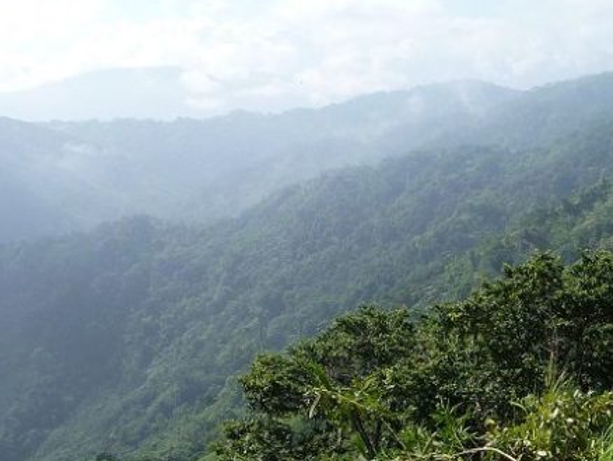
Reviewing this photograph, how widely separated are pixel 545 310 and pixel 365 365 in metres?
4.85

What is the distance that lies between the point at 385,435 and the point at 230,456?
1691cm

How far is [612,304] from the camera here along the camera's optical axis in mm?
17654

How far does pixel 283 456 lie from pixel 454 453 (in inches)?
674

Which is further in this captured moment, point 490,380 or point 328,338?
point 328,338

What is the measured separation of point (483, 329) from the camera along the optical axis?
1829 centimetres

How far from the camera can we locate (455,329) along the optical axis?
18776mm

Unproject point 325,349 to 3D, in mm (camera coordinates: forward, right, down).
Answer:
(20700, 483, 2892)

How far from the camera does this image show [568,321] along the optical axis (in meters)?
17.6

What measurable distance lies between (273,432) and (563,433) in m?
17.5

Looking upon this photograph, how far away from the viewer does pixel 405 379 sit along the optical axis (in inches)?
678

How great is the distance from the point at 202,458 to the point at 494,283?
1846 inches

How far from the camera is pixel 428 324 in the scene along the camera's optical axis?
70.4 feet

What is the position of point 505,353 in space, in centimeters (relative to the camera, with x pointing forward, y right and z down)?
(1795, 430, 267)

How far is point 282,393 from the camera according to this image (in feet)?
59.3

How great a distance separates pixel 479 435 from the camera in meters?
3.13

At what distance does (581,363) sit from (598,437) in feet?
49.3

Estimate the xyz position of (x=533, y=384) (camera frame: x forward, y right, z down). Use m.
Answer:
(16.89, 4.65, 3.16)

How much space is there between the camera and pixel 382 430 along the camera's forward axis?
10.5ft
